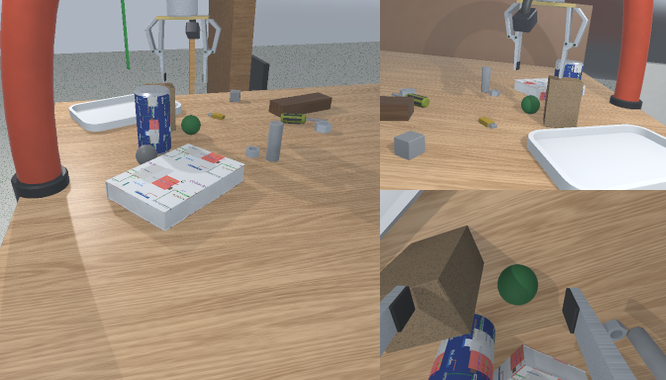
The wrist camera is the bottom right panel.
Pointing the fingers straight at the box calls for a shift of 3 cm left and 0 cm up.
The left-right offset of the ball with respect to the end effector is 2 cm right.
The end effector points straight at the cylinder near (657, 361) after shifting 19 cm right and 14 cm down.
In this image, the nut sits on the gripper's right.
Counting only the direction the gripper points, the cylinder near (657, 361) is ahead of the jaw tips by 6 cm.
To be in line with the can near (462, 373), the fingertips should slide 3 cm left.
